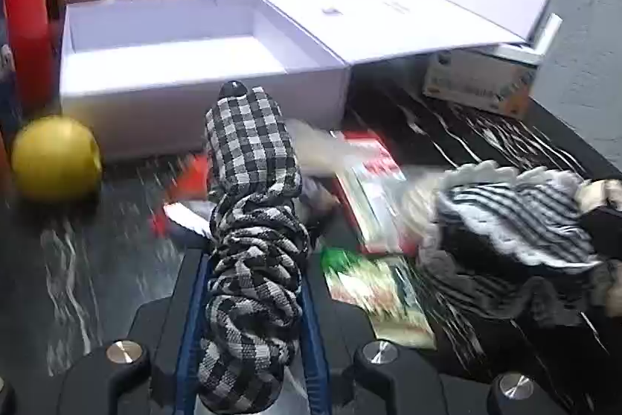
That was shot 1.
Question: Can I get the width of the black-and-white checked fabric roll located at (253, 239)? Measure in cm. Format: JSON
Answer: {"estimate_cm": 2.4}

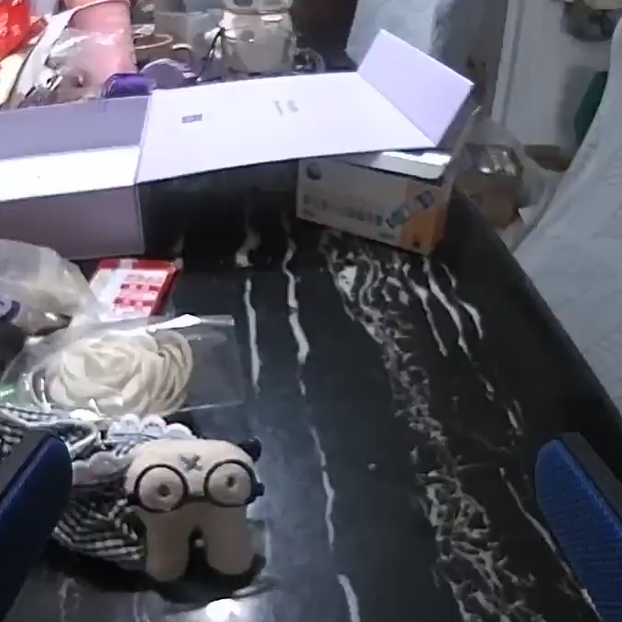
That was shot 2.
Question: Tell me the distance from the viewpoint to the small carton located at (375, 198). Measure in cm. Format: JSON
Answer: {"estimate_cm": 42.6}

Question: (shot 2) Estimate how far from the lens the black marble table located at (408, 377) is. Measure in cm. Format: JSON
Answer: {"estimate_cm": 32.4}

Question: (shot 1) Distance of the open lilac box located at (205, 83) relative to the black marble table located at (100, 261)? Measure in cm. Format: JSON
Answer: {"estimate_cm": 14.4}

